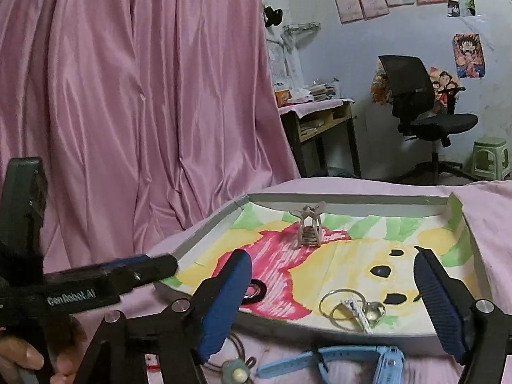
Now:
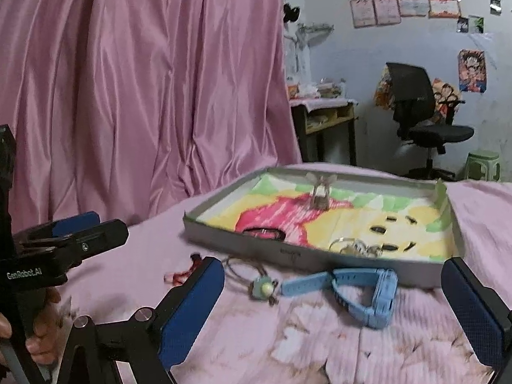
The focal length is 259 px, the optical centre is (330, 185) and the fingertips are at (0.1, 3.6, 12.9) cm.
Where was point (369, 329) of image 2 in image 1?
out of view
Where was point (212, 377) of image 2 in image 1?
out of view
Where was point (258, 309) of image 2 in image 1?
out of view
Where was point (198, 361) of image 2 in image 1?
out of view
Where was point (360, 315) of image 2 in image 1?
out of view
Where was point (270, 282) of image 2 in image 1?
[243, 365]
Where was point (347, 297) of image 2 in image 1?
out of view
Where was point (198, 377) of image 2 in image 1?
out of view
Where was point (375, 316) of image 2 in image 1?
out of view
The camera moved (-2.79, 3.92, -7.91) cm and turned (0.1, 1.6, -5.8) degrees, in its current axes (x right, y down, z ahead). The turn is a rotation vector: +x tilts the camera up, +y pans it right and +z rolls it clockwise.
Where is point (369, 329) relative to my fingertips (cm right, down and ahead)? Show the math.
In image 1: out of view, so can't triangulate
Depth by eye ≈ 19.3 cm
Right of the camera ≈ 3.3 cm
Down from the camera ≈ 12.2 cm
From the fingertips = (right, down, depth) - fingertips = (3.3, 12.2, 19.3) - (0.1, 3.6, 12.9) = (3.2, 8.6, 6.4) cm
Would closing now pinch that exact spot? no
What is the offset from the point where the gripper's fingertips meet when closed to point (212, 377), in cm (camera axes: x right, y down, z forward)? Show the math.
In image 1: out of view, so can't triangulate
Depth by eye ≈ 13.0 cm
Right of the camera ≈ -8.3 cm
Down from the camera ≈ 13.6 cm
From the fingertips = (right, down, depth) - fingertips = (-8.3, 13.6, 13.0) - (0.1, 3.6, 12.9) = (-8.4, 10.0, 0.1) cm
Would closing now pinch that exact spot? no
